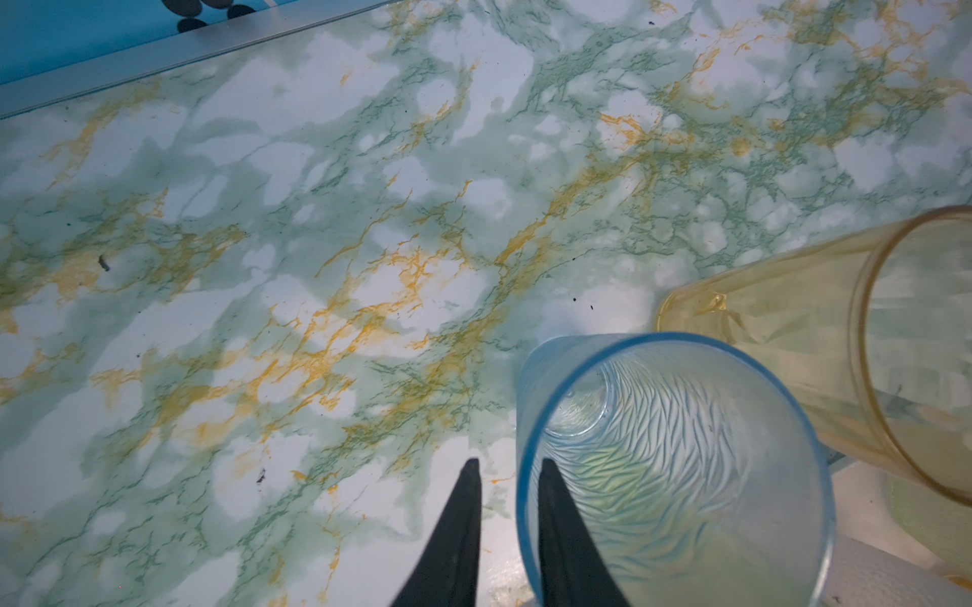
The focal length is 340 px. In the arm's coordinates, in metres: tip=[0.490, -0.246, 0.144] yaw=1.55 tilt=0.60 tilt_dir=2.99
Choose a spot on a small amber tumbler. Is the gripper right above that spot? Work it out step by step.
Small amber tumbler: pixel (852, 312)
Going straight down, the gripper lands at: (485, 393)
Gap right in the image ≈ 0.099 m
Gap up in the image ≈ 0.042 m
Image right, in the arm's axes = (cos(yaw), sin(yaw)) = (cos(1.55), sin(1.55)) = (0.021, 1.000)
Image up, in the arm's axes = (-sin(yaw), cos(yaw)) = (-1.000, 0.021)
Move = gap right * image right + gap up * image up = 0.099 * (0.021, 1.000) + 0.042 * (-1.000, 0.021) = (-0.040, 0.100) m
Target = tip + move = (0.490, -0.246) + (-0.040, 0.100) = (0.450, -0.146) m
Length of the move = sqrt((-0.040)^2 + 0.100^2) = 0.108 m
Lined up (within 0.02 m)? 0.108 >= 0.02, so no
